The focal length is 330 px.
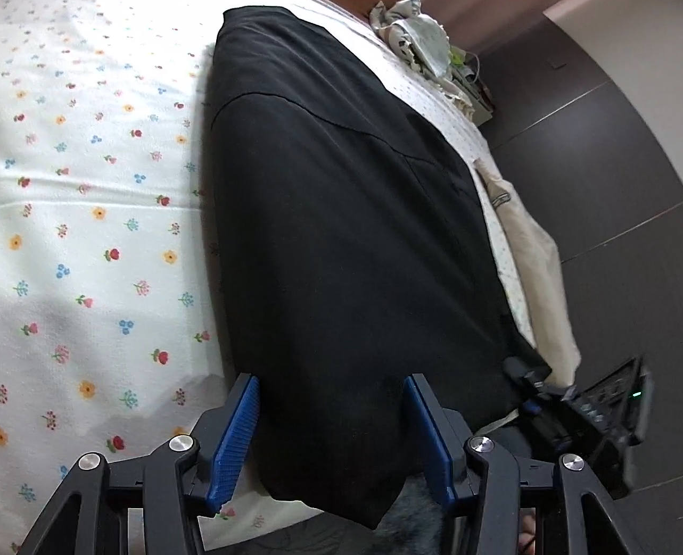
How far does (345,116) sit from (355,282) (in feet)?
0.41

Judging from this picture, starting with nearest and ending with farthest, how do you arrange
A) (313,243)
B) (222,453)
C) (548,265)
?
(222,453) → (313,243) → (548,265)

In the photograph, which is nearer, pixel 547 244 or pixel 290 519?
pixel 290 519

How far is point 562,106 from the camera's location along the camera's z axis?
47.14 inches

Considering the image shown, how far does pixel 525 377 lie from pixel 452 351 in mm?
69

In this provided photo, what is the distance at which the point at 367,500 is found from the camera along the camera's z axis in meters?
0.11

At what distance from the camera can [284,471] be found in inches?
4.70

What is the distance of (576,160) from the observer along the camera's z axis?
1.17 metres

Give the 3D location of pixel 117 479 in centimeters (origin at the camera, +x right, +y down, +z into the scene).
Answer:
(-5.8, 5.2, 5.8)

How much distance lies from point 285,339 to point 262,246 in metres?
0.04

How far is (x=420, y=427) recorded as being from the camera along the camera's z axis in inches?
3.86

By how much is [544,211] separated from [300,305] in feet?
5.11

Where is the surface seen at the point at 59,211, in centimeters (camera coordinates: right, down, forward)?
(-13.2, -3.4, 10.9)

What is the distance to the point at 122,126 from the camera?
14.8 cm

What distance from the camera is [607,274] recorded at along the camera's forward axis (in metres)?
1.06

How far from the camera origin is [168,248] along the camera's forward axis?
14.4 cm

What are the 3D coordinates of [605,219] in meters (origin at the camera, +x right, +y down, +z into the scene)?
(1.156, -0.271, 1.070)

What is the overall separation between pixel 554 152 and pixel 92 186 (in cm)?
171.1

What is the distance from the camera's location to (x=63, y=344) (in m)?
0.09

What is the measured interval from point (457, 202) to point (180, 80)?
0.765ft

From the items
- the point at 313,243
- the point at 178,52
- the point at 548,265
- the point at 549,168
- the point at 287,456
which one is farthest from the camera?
the point at 549,168

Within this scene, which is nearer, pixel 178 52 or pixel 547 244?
pixel 178 52
